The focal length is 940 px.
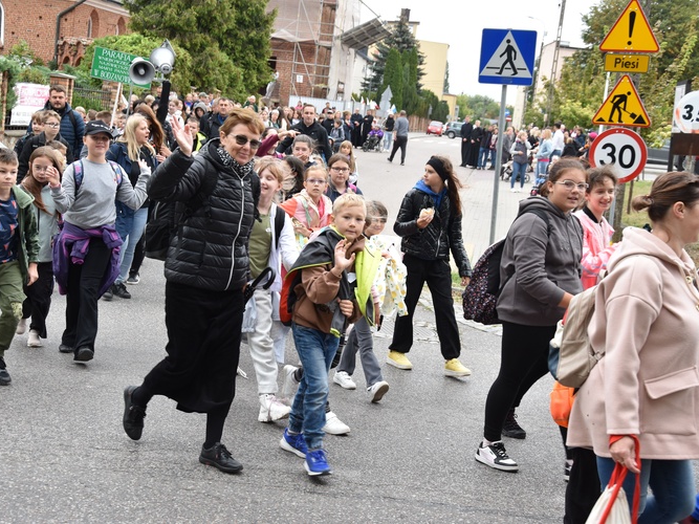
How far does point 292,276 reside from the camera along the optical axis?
5687 millimetres

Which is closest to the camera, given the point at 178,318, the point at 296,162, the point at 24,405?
the point at 178,318

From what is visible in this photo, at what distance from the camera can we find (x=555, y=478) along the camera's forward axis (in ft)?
19.1

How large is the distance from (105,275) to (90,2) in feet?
166

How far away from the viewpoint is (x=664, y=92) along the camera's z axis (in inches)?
808

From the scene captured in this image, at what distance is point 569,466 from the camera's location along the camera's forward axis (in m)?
5.83

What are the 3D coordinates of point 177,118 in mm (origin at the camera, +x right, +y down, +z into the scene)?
(-903, -751, 4902)

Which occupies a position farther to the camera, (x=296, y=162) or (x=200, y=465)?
(x=296, y=162)

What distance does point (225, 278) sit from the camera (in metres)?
5.22

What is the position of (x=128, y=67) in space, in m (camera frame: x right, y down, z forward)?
(-3.92, -3.45, 16.54)

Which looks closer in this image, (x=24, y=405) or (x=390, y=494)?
(x=390, y=494)

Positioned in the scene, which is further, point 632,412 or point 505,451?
point 505,451

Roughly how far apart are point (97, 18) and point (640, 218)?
1711 inches

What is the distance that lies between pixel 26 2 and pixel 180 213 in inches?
1996

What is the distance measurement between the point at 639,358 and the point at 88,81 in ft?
94.4

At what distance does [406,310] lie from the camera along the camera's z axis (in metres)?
7.24

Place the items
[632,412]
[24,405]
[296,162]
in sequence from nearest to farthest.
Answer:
[632,412]
[24,405]
[296,162]

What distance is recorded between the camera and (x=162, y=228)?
17.3ft

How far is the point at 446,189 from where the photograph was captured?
25.7ft

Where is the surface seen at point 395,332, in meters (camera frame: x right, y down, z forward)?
(0.41, 0.63, 8.31)

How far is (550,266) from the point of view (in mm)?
5721

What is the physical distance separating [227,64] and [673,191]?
36693 mm

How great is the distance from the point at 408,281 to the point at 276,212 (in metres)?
1.67
